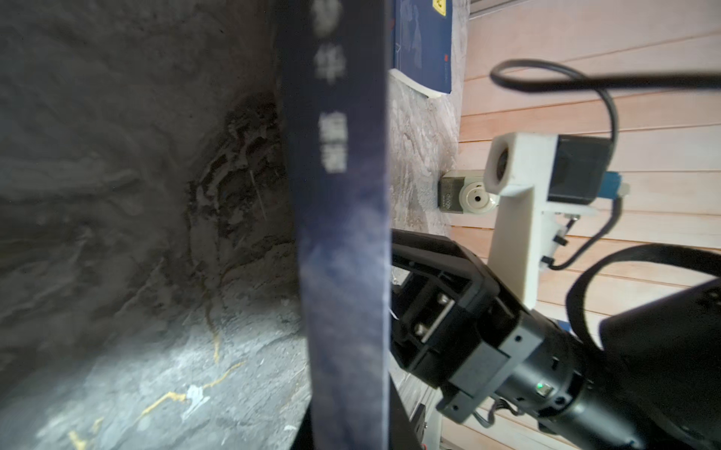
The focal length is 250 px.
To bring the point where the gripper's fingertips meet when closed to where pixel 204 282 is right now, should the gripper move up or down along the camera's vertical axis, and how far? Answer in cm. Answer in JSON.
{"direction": "up", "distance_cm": 2.8}

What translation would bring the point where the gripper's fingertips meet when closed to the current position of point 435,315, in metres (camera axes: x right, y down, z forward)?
(0.046, -0.005, 0.049)

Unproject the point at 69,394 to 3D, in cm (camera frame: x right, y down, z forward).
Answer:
(-9.1, 4.9, 8.0)

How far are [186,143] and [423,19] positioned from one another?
0.872ft

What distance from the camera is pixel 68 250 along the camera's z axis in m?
0.077

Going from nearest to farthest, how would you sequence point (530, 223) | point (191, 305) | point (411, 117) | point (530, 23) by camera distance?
point (191, 305)
point (530, 223)
point (411, 117)
point (530, 23)

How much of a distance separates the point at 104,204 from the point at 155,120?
0.105ft

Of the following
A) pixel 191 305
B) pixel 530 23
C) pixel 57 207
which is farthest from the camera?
pixel 530 23

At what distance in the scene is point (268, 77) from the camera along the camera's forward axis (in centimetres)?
12.8

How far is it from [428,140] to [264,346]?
31.1 cm

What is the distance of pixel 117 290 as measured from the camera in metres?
0.087

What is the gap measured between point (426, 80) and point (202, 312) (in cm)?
28.8

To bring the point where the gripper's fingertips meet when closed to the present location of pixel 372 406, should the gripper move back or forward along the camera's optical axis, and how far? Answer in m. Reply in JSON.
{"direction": "back", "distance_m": 0.043}

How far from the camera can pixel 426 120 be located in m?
0.331

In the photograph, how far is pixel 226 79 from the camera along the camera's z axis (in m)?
0.111

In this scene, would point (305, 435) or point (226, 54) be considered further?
point (226, 54)

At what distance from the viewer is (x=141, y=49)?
86 mm

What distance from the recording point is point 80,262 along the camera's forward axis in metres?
0.079

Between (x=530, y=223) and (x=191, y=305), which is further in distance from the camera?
(x=530, y=223)

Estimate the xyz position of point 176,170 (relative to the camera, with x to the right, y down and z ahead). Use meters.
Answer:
(-0.069, -0.022, 0.098)

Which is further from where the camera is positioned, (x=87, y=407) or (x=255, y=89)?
(x=255, y=89)

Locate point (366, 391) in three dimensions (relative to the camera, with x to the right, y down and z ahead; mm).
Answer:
(3, 31, 52)

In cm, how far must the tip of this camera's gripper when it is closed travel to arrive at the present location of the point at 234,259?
7.5

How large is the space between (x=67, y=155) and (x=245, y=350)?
0.104 metres

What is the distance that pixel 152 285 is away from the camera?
0.096 meters

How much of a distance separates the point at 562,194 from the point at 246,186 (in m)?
0.158

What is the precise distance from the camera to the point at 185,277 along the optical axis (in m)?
0.106
